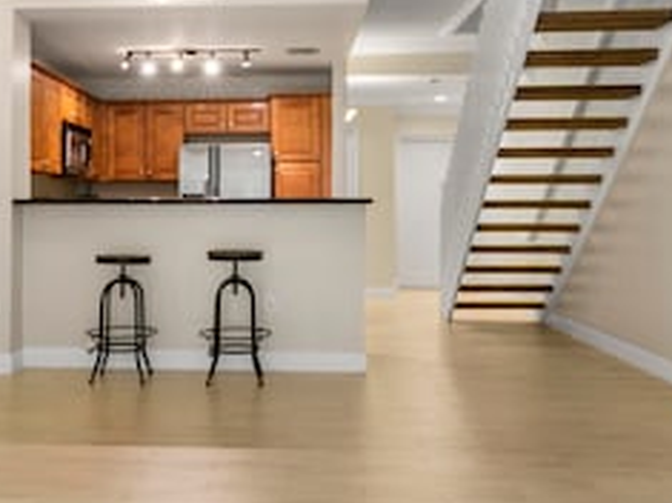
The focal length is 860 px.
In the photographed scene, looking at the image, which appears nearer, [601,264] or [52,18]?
[52,18]

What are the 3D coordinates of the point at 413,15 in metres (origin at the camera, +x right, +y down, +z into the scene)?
(0.63, -2.03, 7.35)

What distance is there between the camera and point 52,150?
22.6ft

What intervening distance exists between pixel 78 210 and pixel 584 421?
3.34 meters

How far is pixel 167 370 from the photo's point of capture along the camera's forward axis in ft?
18.9

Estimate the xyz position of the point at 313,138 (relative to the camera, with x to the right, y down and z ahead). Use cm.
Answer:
(-27, -117, 870)

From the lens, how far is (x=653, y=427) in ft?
15.5

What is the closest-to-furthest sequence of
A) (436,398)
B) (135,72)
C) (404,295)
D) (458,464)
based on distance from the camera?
(458,464)
(436,398)
(135,72)
(404,295)

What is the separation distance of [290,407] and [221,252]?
123cm

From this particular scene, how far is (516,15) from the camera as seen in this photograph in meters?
5.41

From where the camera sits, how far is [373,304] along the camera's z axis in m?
10.0

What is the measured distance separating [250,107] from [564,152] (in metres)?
3.54

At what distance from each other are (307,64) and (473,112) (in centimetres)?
191

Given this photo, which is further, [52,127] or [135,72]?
[135,72]

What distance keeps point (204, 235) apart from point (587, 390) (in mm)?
2568

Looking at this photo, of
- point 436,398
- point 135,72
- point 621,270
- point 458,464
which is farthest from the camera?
point 135,72

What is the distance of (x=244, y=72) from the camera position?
330 inches

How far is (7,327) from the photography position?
5.41 meters

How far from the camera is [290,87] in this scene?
8.79 meters

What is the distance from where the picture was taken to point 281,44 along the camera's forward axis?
270 inches

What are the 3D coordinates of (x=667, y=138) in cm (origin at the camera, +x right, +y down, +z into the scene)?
(204, -74, 575)

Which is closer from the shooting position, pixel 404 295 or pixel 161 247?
pixel 161 247

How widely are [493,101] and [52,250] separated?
3.19 metres
